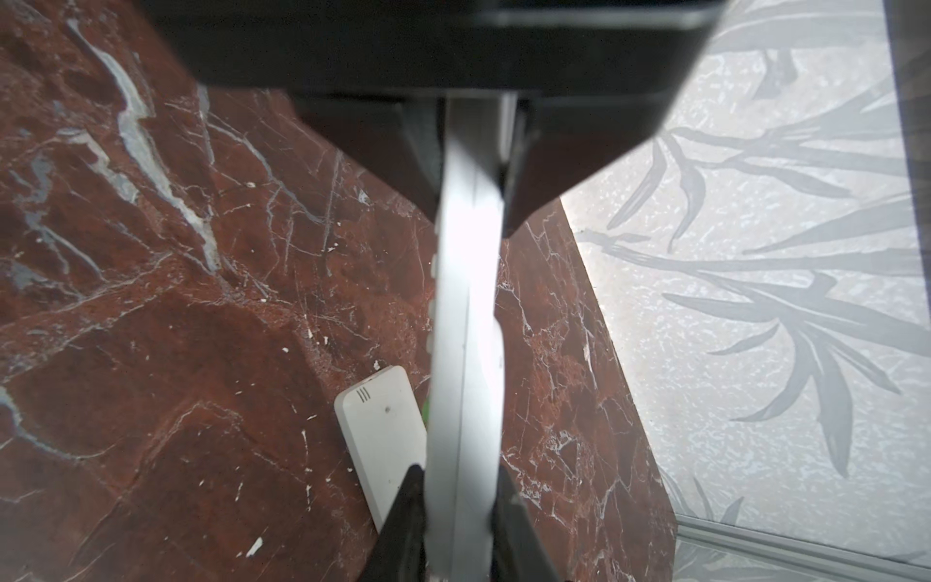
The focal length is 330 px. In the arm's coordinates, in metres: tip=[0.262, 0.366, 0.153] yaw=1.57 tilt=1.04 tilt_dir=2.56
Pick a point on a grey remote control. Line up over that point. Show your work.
Grey remote control: pixel (466, 302)
Spot straight below the gripper: (283, 449)
Gap right in the image ≈ -0.025 m (as if seen from straight overhead; perspective puts the point's pixel right of the landing spot)
Gap up in the image ≈ 0.038 m
Image right, in the arm's axes = (cos(yaw), sin(yaw)) = (cos(1.57), sin(1.57)) = (0.001, 1.000)
Image up, in the arm's axes = (-sin(yaw), cos(yaw)) = (-1.000, 0.001)
Move = gap right × image right + gap up × image up = -0.025 × (0.001, 1.000) + 0.038 × (-1.000, 0.001) = (-0.038, -0.025) m
Goal = tip + move = (0.262, 0.366) + (-0.038, -0.025) = (0.224, 0.341) m
Distance to move = √((-0.038)² + (-0.025)²) = 0.045 m
Lined up before moving (within 0.02 m)? 0.045 ≥ 0.02, so no
